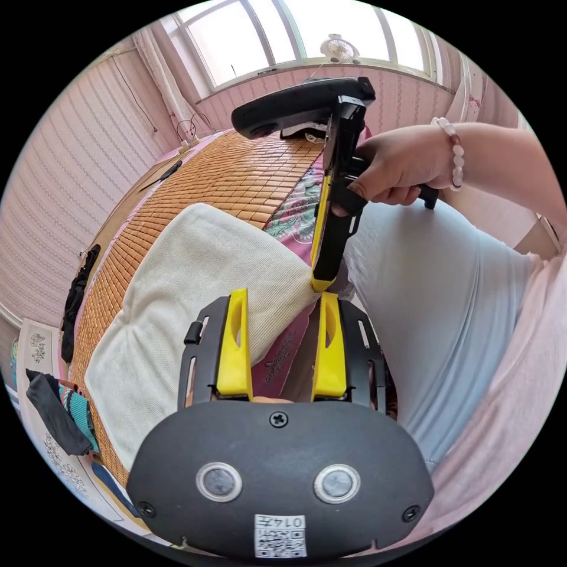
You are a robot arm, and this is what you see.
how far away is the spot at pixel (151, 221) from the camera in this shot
around 0.553 m
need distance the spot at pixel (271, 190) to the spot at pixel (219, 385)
around 0.464 m
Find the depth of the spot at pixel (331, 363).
around 0.072 m
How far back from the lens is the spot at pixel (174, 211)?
around 0.516 m
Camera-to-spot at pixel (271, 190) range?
around 0.407 m
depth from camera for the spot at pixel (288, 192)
around 0.389 m
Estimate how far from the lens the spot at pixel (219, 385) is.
around 0.061 m
